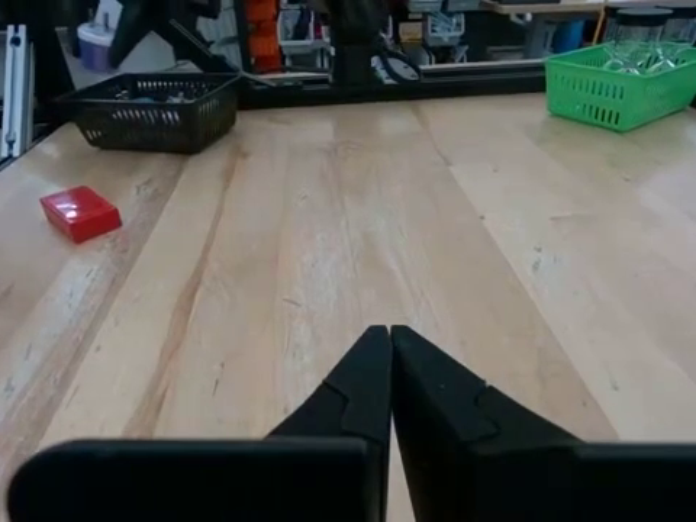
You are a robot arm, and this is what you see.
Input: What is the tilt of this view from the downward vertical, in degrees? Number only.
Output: 56
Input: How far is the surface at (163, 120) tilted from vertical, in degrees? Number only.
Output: 6
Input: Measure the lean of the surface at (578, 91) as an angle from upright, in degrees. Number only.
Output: 4
